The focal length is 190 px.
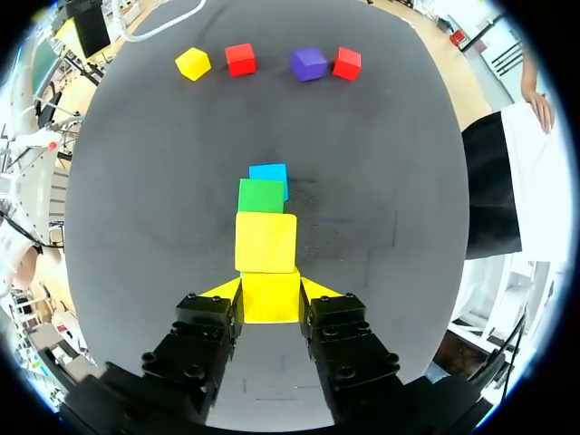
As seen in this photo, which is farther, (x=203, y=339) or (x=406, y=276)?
(x=406, y=276)

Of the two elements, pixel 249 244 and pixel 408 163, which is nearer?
pixel 249 244

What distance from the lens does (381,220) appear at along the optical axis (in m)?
0.184

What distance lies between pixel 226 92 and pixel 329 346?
0.239m

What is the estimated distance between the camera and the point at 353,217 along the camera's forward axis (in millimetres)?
183

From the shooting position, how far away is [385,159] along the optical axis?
0.187 m

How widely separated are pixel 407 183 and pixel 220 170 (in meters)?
0.208

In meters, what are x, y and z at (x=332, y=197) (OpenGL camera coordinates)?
(0.053, 0.014, -0.183)

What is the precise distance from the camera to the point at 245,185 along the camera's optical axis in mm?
121

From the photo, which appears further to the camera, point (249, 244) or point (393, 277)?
point (393, 277)

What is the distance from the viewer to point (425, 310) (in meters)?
0.181

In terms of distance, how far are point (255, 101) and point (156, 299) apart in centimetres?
25.2

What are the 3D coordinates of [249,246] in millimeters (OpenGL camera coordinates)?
(-14, -17, -93)

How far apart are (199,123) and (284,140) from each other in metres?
0.095

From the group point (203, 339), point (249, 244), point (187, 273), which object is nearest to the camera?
point (203, 339)

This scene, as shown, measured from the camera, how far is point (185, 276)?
0.175 meters

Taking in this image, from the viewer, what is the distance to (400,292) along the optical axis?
0.181 m

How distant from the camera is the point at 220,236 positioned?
0.585ft

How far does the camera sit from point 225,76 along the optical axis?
18.7cm

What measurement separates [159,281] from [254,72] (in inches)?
10.53

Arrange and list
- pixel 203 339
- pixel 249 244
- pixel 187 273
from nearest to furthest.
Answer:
pixel 203 339, pixel 249 244, pixel 187 273

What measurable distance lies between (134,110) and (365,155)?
11.91 inches

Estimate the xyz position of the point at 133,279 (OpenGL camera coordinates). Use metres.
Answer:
(-0.173, -0.083, -0.172)
